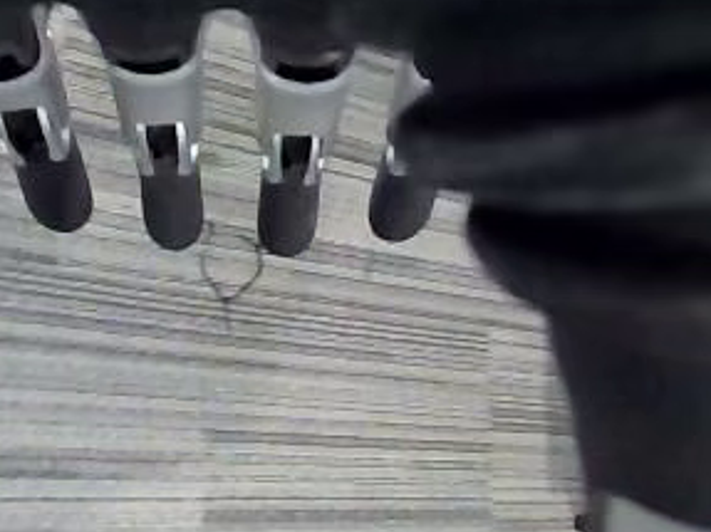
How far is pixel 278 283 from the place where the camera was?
2.041 feet

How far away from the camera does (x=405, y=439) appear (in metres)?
0.666

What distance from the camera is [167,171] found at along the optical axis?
0.189 m

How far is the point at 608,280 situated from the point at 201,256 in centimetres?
53.9

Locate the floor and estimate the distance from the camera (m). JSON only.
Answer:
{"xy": [187, 478], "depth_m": 0.543}

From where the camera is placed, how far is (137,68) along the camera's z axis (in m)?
0.152

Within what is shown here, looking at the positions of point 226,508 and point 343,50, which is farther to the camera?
point 226,508

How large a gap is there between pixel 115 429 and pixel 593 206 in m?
0.510

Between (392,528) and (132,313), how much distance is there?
29.6 cm

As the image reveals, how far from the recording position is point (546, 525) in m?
0.744

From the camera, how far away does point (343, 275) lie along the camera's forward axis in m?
0.660

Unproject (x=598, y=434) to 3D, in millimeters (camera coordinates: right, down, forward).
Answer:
(27, 19, 85)

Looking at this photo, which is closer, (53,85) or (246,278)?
(53,85)

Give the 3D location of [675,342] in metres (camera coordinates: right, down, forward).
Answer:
(0.026, 0.007, 0.066)

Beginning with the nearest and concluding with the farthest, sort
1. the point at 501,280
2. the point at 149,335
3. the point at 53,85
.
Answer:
the point at 501,280
the point at 53,85
the point at 149,335

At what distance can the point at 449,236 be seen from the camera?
73.8 cm

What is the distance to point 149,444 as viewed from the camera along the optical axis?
20.96 inches
